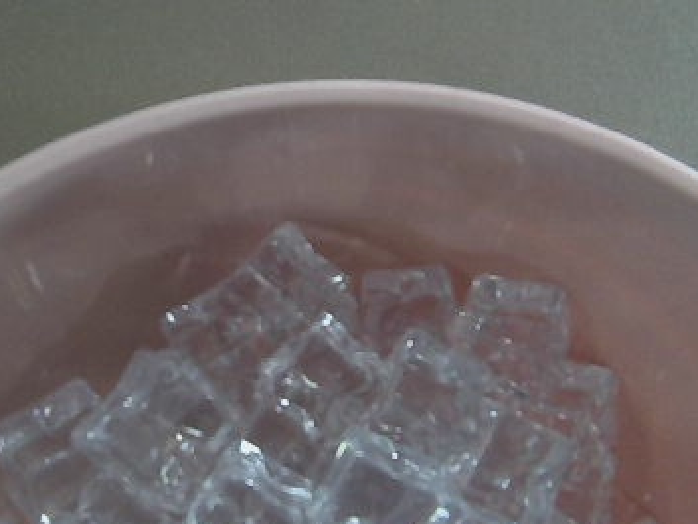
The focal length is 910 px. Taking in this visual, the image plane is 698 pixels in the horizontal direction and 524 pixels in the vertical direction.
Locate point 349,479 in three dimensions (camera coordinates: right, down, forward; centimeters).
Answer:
(0.0, 4.2, 18.0)

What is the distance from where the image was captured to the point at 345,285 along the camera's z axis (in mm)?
187

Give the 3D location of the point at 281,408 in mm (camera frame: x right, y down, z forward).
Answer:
(-13, 29, 182)

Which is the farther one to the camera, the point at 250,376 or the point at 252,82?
the point at 252,82

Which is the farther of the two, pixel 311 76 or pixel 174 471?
pixel 311 76

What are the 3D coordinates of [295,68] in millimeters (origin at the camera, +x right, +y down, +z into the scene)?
(-13, -49, 230)

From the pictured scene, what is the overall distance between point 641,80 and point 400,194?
111mm

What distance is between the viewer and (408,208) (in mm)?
167

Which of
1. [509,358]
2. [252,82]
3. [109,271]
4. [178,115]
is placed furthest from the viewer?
[252,82]

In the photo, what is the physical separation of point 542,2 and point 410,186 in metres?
0.105

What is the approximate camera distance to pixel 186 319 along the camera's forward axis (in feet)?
0.609

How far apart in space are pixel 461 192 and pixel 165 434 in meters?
0.076

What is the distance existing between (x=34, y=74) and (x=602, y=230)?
14.2cm

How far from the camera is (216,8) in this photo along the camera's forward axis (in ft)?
0.746

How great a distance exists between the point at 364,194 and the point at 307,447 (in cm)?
5.3

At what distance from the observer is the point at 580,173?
14.3 cm

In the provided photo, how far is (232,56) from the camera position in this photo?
228 millimetres

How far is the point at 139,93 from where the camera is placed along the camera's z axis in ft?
0.735

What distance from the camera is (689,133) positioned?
0.803ft

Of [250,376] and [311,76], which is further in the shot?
[311,76]

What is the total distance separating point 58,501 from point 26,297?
5.1 cm

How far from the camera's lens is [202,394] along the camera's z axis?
18.2cm

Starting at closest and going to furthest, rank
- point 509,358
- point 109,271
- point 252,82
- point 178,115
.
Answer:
point 178,115 → point 109,271 → point 509,358 → point 252,82
